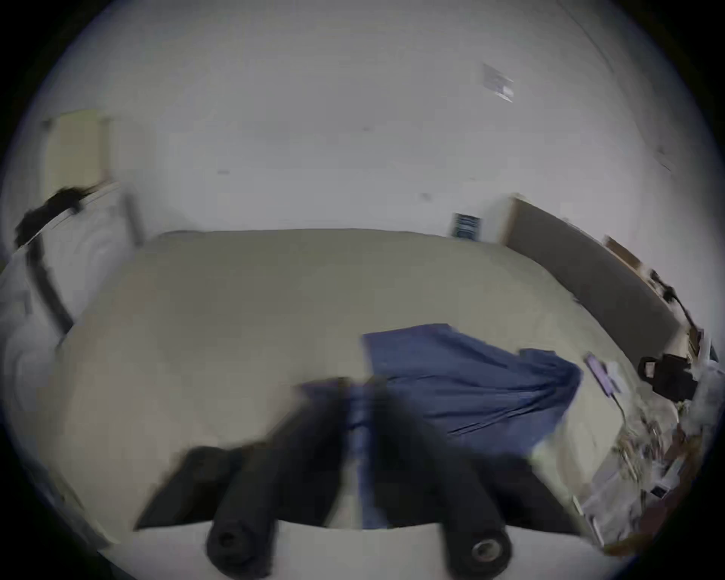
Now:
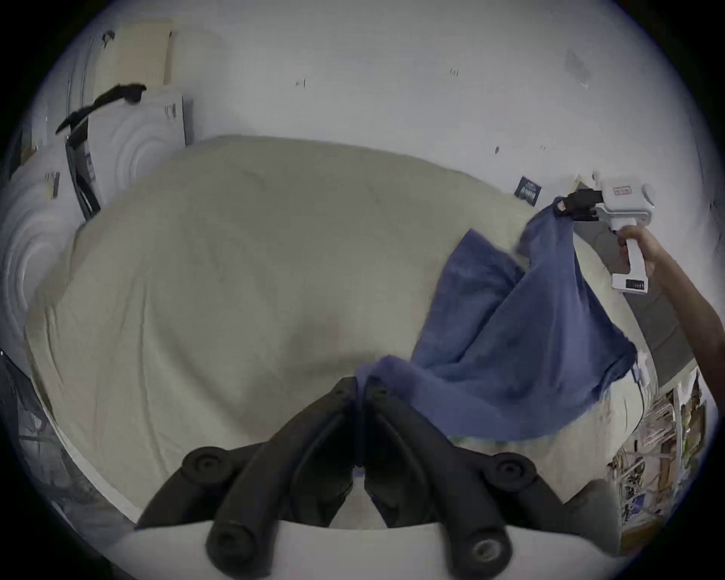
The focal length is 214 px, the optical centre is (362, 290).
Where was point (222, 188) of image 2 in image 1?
[166, 326]
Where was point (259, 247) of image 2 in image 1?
[208, 402]
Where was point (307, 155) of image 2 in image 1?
[238, 262]
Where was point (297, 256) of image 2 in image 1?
[237, 409]
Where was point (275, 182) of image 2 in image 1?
[209, 314]
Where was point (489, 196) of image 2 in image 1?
[422, 255]
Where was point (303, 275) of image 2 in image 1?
[245, 427]
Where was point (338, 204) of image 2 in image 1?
[264, 336]
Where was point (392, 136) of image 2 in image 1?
[321, 211]
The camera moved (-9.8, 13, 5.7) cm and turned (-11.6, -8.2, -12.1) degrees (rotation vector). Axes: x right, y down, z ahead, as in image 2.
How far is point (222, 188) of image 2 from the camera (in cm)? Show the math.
In image 1: (166, 326)
Lens distortion: too large to triangulate
Depth: about 35.2 cm
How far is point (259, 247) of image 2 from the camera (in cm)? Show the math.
In image 1: (208, 402)
Lens distortion: too large to triangulate
Depth: about 26.0 cm
